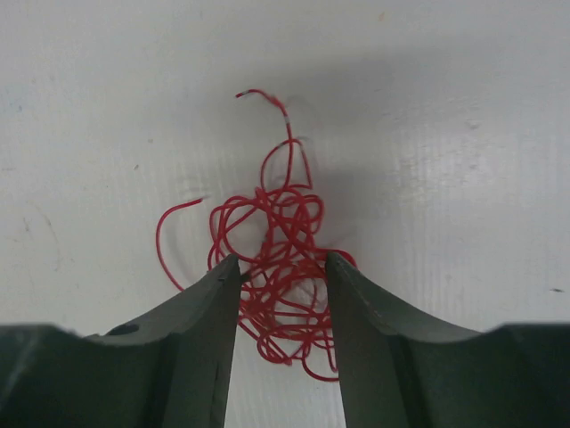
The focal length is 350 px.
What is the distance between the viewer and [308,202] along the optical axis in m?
0.17

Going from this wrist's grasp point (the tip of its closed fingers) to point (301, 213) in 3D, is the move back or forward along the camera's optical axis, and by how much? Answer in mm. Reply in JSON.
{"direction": "forward", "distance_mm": 19}

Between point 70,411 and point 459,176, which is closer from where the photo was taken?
point 70,411

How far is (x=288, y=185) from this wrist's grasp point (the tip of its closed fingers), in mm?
39

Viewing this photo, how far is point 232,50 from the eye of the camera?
0.16 metres

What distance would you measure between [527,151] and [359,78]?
7.8 centimetres

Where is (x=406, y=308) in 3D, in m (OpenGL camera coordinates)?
(0.030, -0.022, -0.087)

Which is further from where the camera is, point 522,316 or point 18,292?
point 18,292

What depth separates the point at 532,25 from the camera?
13.7cm

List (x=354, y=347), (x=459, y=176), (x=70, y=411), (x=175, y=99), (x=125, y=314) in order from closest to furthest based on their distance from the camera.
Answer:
(x=70, y=411) → (x=354, y=347) → (x=459, y=176) → (x=175, y=99) → (x=125, y=314)

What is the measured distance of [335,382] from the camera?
18.4cm

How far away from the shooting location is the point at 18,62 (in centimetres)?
18.7

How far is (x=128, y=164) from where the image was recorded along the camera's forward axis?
0.18 m

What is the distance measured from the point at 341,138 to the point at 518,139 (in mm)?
74

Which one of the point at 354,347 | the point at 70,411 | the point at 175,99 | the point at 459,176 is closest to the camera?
the point at 70,411

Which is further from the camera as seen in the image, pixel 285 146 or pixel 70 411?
pixel 285 146

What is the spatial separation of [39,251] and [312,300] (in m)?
0.17

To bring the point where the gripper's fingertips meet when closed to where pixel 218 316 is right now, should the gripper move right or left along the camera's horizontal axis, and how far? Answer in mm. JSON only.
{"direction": "left", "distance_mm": 19}

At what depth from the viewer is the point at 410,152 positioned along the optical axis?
0.508ft

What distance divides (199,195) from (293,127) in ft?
0.20

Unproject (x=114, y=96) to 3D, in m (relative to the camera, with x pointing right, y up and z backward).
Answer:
(-0.089, 0.063, -0.179)

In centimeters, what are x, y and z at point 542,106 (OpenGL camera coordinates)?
(10.5, 4.6, -14.1)

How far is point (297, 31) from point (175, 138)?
7.8 cm

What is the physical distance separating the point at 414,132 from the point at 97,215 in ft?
0.57

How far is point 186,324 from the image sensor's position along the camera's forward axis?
7.7 centimetres

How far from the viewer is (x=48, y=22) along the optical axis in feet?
0.59

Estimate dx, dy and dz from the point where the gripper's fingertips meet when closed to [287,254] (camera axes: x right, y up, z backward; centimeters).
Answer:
(0.2, 0.0, -2.3)
